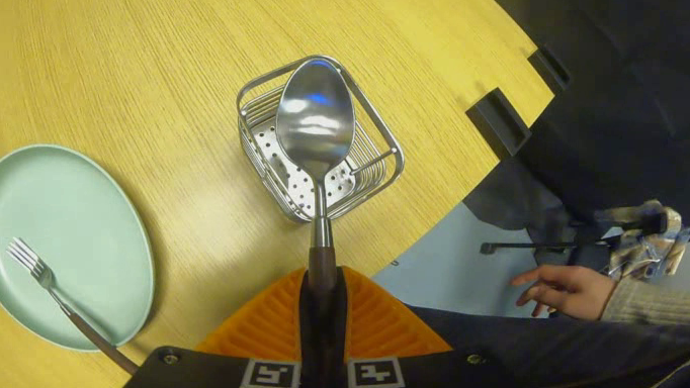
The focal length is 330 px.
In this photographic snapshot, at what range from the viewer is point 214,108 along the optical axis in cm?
26.4

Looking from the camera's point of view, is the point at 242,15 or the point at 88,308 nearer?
the point at 88,308

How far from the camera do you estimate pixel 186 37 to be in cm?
26.3

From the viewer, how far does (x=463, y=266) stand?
114.7 cm

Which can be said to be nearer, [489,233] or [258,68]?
[258,68]

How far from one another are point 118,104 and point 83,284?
0.191m

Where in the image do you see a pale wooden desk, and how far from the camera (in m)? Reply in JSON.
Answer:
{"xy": [178, 41], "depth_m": 0.260}

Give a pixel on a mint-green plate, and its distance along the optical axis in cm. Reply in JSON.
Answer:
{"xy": [76, 223], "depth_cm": 20.0}

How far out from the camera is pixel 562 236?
1259mm

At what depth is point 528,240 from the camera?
125.9cm

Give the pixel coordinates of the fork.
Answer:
(47,282)

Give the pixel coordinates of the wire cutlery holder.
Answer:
(302, 188)

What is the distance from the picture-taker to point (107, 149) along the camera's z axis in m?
0.228

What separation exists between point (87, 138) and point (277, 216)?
19.4 cm

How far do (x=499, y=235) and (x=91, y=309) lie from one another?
1319 millimetres

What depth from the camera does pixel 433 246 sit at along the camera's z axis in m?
1.119

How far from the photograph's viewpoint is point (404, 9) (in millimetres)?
348

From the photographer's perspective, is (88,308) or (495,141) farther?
(495,141)

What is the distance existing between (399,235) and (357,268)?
0.168ft

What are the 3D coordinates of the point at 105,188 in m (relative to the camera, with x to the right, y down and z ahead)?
(-0.187, 0.005, 0.207)

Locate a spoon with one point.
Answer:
[315,123]

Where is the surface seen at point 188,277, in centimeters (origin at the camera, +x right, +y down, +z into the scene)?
(-12.4, 8.3, 23.6)
